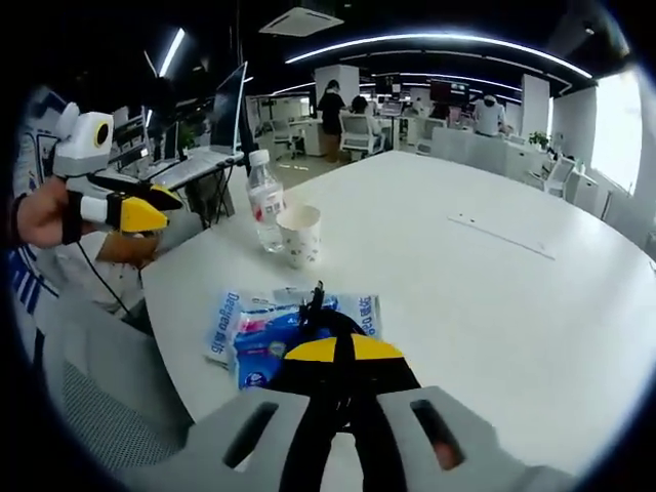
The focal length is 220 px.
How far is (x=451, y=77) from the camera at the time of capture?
13.865ft

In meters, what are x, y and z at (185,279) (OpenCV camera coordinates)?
(-0.278, 0.072, 0.322)

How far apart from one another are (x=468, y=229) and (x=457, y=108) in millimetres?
3047

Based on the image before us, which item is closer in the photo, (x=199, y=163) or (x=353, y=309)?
(x=353, y=309)

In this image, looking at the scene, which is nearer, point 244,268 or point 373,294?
point 373,294

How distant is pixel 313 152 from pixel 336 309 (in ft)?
14.05

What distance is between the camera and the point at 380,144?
2.80 m

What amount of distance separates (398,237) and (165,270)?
18.74 inches

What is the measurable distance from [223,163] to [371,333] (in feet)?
1.53

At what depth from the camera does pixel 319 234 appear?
314 millimetres

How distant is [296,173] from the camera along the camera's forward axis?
3.26 meters

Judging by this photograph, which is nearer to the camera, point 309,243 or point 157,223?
point 157,223

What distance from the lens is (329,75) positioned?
4170mm

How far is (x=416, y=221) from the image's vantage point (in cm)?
43.9

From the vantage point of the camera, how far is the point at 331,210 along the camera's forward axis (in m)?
0.50

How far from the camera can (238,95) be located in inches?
15.36

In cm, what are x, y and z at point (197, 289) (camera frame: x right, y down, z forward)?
(-23.3, 8.3, 30.1)

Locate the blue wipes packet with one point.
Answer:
(250, 327)
